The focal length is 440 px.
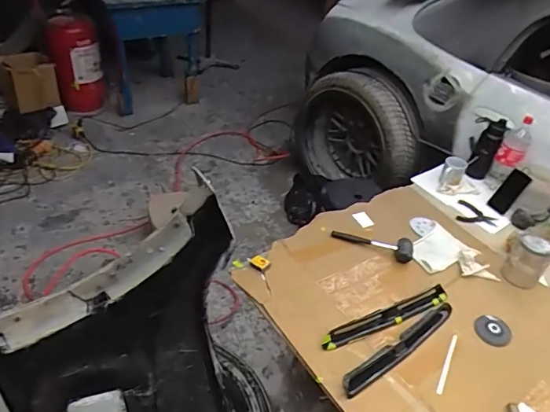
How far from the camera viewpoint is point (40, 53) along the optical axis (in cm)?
238.6

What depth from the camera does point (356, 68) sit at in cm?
214.8

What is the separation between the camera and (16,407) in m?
0.89

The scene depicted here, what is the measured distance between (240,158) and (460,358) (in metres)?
1.86

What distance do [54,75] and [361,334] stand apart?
233.8 centimetres

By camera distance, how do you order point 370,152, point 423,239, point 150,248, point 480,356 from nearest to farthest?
point 150,248 → point 480,356 → point 423,239 → point 370,152

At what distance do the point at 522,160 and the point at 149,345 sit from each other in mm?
1435

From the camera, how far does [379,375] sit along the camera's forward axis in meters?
1.03

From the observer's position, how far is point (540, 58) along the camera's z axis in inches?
71.50

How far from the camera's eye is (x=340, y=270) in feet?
4.25

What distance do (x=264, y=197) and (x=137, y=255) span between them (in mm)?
1500

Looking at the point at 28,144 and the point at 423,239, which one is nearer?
the point at 423,239

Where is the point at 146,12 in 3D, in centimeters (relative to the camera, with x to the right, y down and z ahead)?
(-69.2, -104.3, 235.4)

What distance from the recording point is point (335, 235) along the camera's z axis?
1402 mm

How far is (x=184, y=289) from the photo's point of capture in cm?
100.2

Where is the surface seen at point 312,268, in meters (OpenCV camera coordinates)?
(0.110, 0.184, 1.284)

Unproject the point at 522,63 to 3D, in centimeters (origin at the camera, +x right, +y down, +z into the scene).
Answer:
(104.8, -60.3, 184.7)

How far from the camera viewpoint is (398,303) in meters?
1.20

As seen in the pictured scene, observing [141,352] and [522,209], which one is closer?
[141,352]

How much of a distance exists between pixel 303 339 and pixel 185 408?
1.068 feet

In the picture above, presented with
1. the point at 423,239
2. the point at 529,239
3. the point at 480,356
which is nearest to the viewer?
the point at 480,356

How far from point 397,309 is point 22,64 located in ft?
7.49
